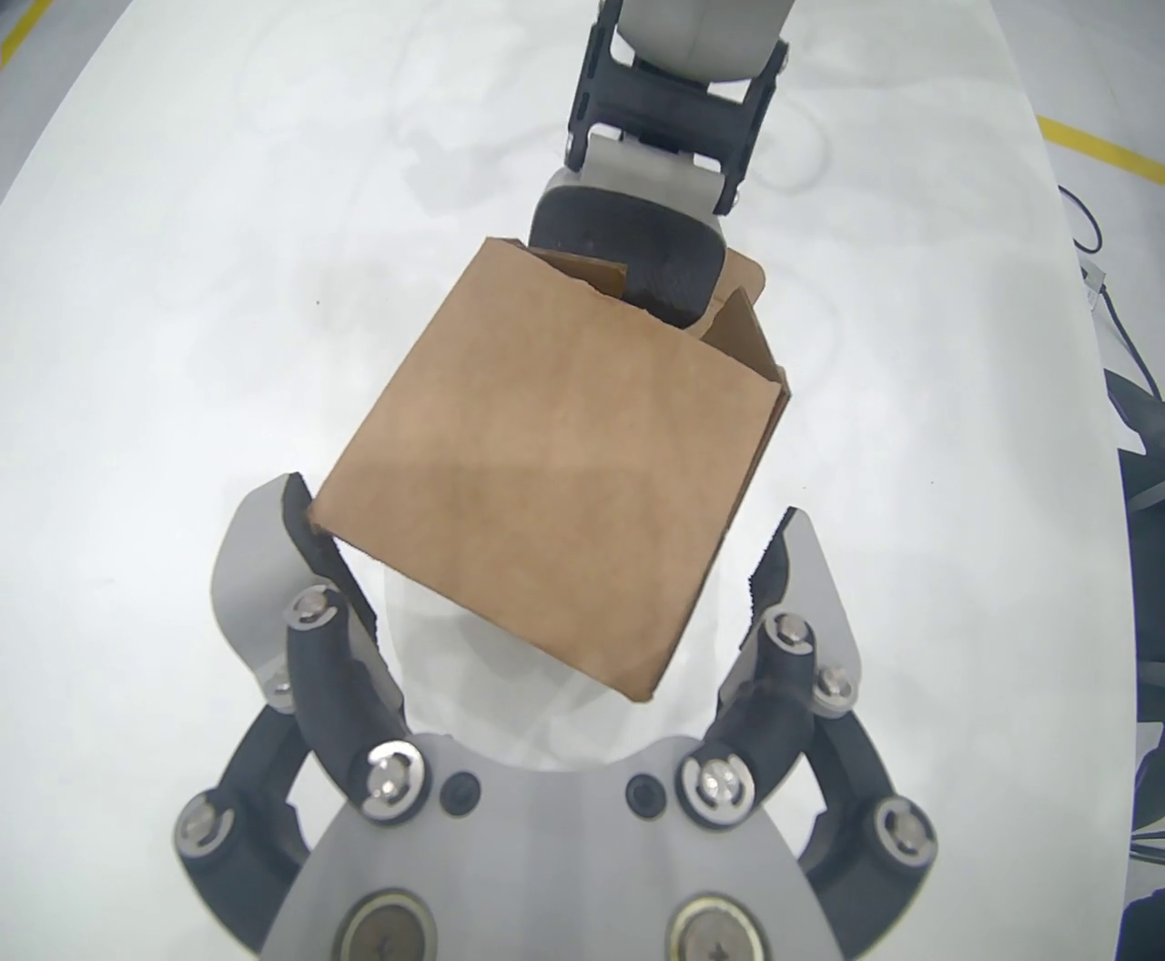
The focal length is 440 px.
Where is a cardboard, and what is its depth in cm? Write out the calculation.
Pixel: (556, 459)
Opposite edges: (415, 344), (731, 518)
Size in the image = √((731 - 415)² + (518 - 344)²) = 361 px
Real size ≈ 8.3 cm
Distance = focal length · real size / size in the image = 440 · 8.3 / 361 = 10.1 cm
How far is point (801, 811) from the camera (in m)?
0.155
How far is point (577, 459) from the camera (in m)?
0.098
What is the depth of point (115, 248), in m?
0.186
